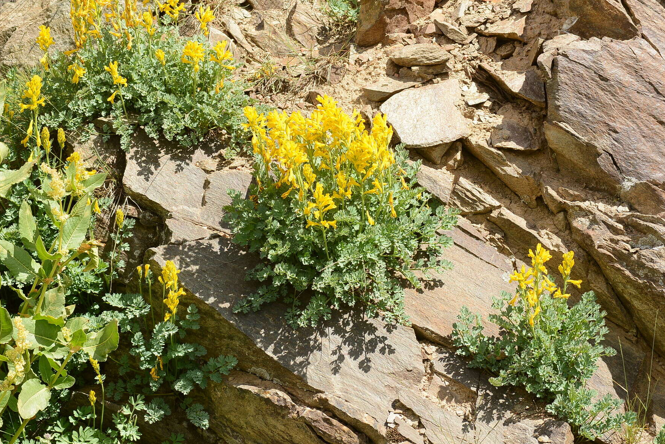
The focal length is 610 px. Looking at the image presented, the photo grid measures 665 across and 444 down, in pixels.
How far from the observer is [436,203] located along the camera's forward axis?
15.0ft

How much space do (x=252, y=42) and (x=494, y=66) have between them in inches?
94.0

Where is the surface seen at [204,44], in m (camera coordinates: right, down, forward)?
(-1.05, -1.45, 4.93)

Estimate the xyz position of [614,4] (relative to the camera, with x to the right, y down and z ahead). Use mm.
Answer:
(2310, -1782, 4947)

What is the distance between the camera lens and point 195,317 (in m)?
3.99

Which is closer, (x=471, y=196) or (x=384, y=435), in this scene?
(x=384, y=435)

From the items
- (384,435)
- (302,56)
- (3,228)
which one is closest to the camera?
(384,435)

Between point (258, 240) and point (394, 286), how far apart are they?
3.13 feet

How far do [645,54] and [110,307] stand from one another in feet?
14.8

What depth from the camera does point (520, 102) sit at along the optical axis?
4.99m

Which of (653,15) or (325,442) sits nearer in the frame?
(325,442)

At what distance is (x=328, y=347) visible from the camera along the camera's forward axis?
396 cm

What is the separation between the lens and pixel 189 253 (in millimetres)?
4242

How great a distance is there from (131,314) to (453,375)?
2.15 meters

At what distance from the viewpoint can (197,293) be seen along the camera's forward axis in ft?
13.2

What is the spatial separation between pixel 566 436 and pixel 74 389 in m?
3.25

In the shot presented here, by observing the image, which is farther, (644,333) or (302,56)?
(302,56)

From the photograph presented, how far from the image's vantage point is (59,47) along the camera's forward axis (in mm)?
5523

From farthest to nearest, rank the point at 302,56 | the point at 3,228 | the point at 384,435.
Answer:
the point at 302,56 > the point at 3,228 > the point at 384,435

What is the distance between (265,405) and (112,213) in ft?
6.22

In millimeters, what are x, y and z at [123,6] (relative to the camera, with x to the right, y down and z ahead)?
(-1910, -1976, 5506)

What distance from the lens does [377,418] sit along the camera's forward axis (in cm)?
375

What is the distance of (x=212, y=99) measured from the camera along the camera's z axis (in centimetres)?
469
